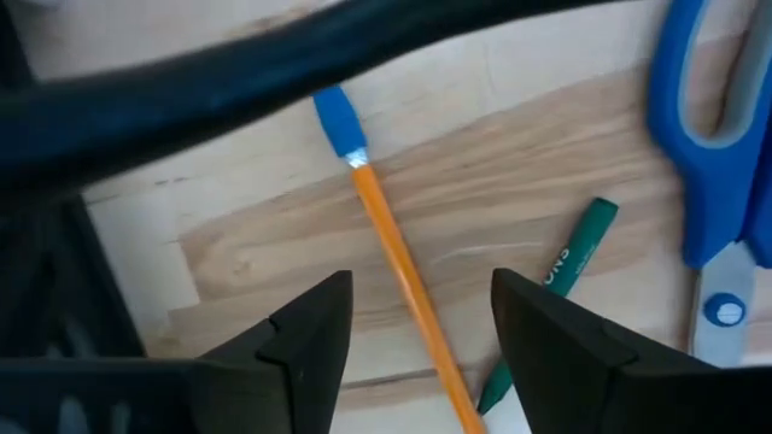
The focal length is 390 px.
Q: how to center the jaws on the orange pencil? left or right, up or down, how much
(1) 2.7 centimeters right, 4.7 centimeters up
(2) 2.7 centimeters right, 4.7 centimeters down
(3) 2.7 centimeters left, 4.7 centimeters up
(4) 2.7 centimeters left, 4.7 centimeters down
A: 3
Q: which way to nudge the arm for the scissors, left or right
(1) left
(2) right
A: 2
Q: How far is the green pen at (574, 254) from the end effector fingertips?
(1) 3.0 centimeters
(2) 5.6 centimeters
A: 2
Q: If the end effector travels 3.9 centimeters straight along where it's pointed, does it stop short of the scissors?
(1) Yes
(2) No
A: 2
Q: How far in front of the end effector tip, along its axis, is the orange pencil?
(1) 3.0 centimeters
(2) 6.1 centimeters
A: 1
